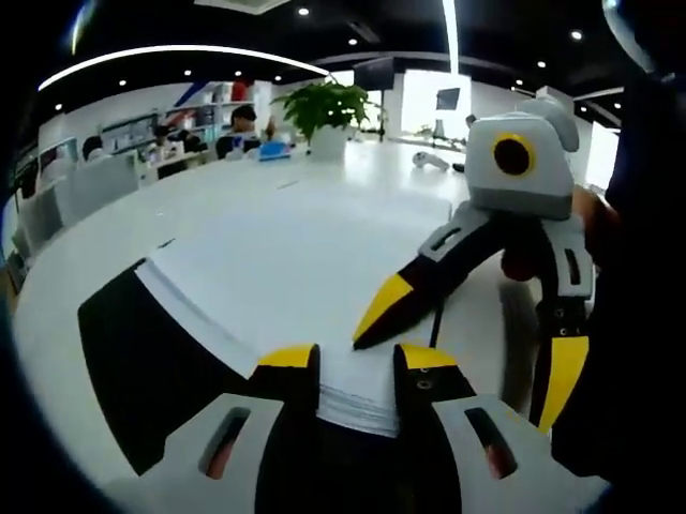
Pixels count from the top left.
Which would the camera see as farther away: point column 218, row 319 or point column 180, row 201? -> point column 180, row 201
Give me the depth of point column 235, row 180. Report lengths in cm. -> 50.3
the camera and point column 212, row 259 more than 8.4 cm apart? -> Yes
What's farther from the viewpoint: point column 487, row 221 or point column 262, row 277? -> point column 262, row 277
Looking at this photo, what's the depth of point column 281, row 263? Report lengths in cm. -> 19.4
